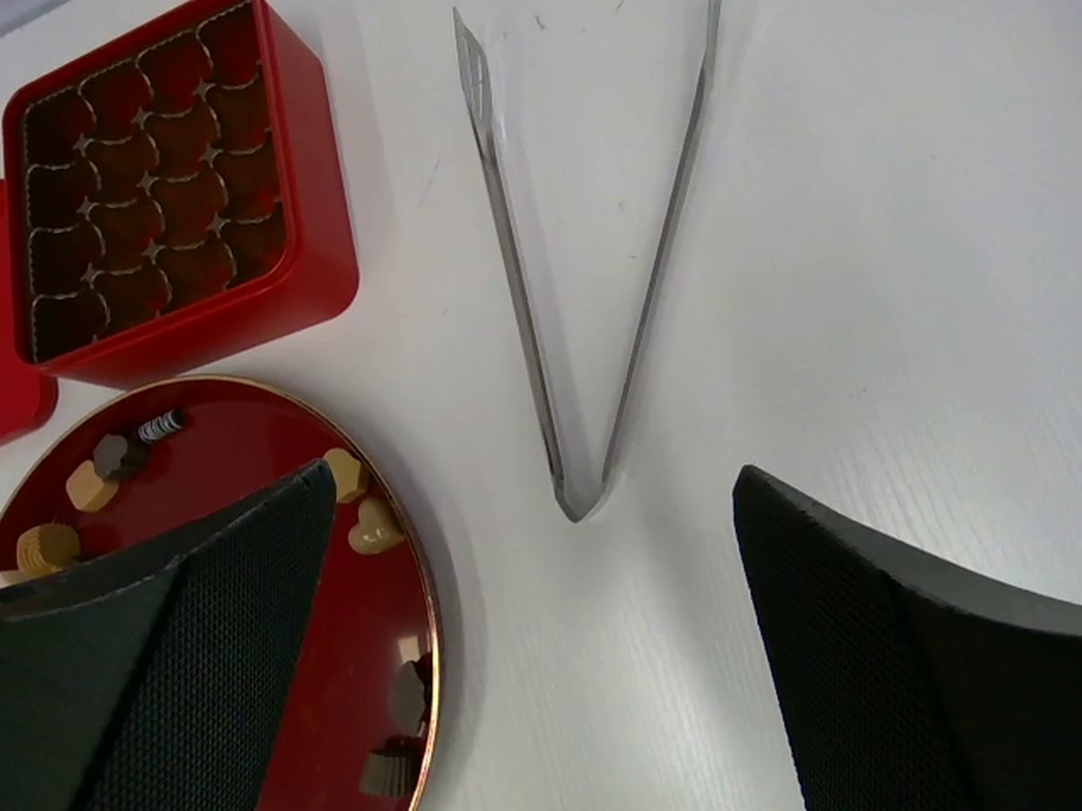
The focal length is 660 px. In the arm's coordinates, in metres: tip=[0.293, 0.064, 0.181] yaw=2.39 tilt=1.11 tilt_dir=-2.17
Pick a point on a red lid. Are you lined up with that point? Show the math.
Red lid: at (27, 392)
Spot straight below the gripper: (647, 517)
Error right in the picture: about -0.392 m
Error up in the picture: about 0.081 m
Picture right, in the arm's axes = (cos(yaw), sin(yaw)) = (cos(2.39), sin(2.39)) = (-0.731, 0.683)
Picture up, in the arm's axes = (-sin(yaw), cos(yaw)) = (-0.683, -0.731)
Move = error right * picture right + error up * picture up = -0.392 * (-0.731, 0.683) + 0.081 * (-0.683, -0.731) = (0.231, -0.327) m
New position = tip + move = (0.293, 0.064) + (0.231, -0.327) = (0.524, -0.263) m
Distance to move = sqrt(0.231^2 + (-0.327)^2) = 0.400 m
Lined up (within 0.02 m)? 0.400 >= 0.02, so no
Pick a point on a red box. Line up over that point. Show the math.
Red box: at (205, 244)
Spot straight below the gripper: (647, 517)
Error right in the picture: about -0.224 m
Error up in the picture: about 0.144 m
Picture right, in the arm's axes = (cos(yaw), sin(yaw)) = (cos(2.39), sin(2.39)) = (-0.731, 0.683)
Picture up, in the arm's axes = (-sin(yaw), cos(yaw)) = (-0.683, -0.731)
Move = error right * picture right + error up * picture up = -0.224 * (-0.731, 0.683) + 0.144 * (-0.683, -0.731) = (0.065, -0.258) m
New position = tip + move = (0.293, 0.064) + (0.065, -0.258) = (0.358, -0.194) m
Distance to move = sqrt(0.065^2 + (-0.258)^2) = 0.266 m
Lined up before the move (within 0.02 m)? 0.266 >= 0.02, so no
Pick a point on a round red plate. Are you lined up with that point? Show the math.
Round red plate: at (249, 435)
Spot straight below the gripper: (647, 517)
Error right in the picture: about -0.218 m
Error up in the picture: about 0.046 m
Picture right, in the arm's axes = (cos(yaw), sin(yaw)) = (cos(2.39), sin(2.39)) = (-0.731, 0.683)
Picture up, in the arm's axes = (-sin(yaw), cos(yaw)) = (-0.683, -0.731)
Move = error right * picture right + error up * picture up = -0.218 * (-0.731, 0.683) + 0.046 * (-0.683, -0.731) = (0.128, -0.183) m
New position = tip + move = (0.293, 0.064) + (0.128, -0.183) = (0.421, -0.119) m
Distance to move = sqrt(0.128^2 + (-0.183)^2) = 0.223 m
Lined up (within 0.02 m)? 0.223 >= 0.02, so no
